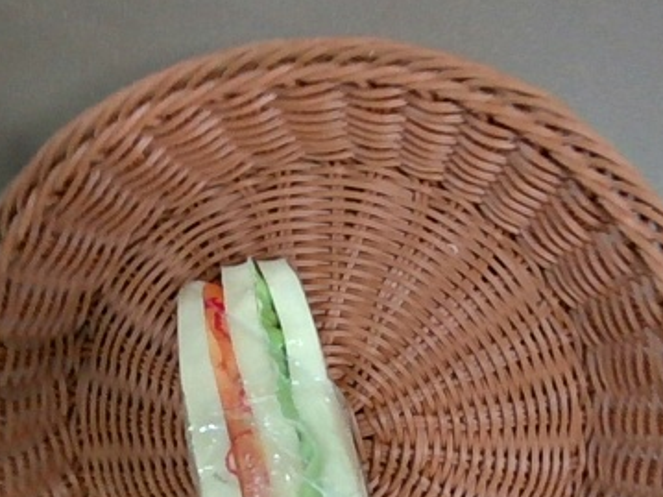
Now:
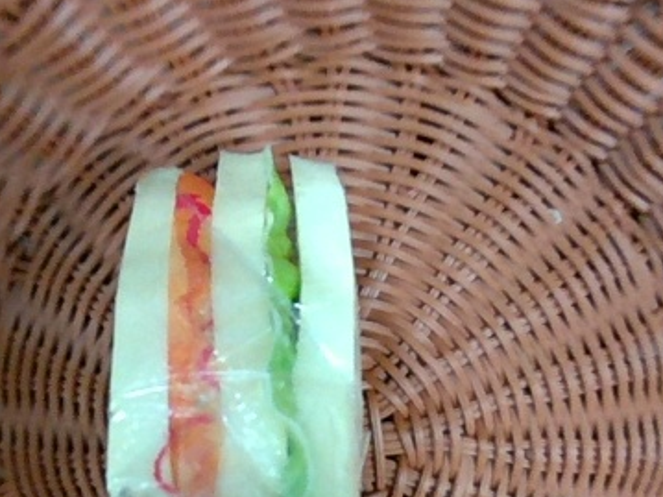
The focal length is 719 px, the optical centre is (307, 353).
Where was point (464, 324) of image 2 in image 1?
[400, 336]
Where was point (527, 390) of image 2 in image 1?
[453, 375]
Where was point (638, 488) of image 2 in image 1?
[550, 431]
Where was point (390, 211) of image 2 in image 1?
[335, 266]
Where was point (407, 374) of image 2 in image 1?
[366, 378]
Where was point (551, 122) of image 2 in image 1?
[438, 182]
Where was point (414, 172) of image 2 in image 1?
[347, 236]
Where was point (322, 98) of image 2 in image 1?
[273, 195]
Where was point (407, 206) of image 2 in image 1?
[346, 261]
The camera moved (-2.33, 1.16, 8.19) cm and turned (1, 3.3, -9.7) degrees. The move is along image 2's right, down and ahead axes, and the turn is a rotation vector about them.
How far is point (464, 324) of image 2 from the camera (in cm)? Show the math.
Same point in image 1: (400, 336)
Lens distortion: small
Without the rotation = (400, 336) rotated by (-1, -3.3, 9.7) degrees = (359, 361)
Disparity in x = 359 - 464 = -105 px
Pixels from centre = 359 - 307 = 52 px
Depth = (focal length * move right - pixels from centre * move ahead) / disparity = (719 * (-2.33) - 52 * 8.19) / (-105) = (-1675.27 - 425.88) / (-105) = -2101.15 / (-105) = 20.0 cm
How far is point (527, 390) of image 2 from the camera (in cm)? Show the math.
Same point in image 1: (453, 375)
Lens distortion: small
Without the rotation = (453, 375) rotated by (-1, -3.3, 9.7) degrees = (404, 408)
Disparity in x = 404 - 527 = -123 px
Pixels from centre = 404 - 307 = 97 px
Depth = (focal length * move right - pixels from centre * move ahead) / disparity = (719 * (-2.33) - 97 * 8.19) / (-123) = (-1675.27 - 794.43) / (-123) = -2469.7 / (-123) = 20.1 cm
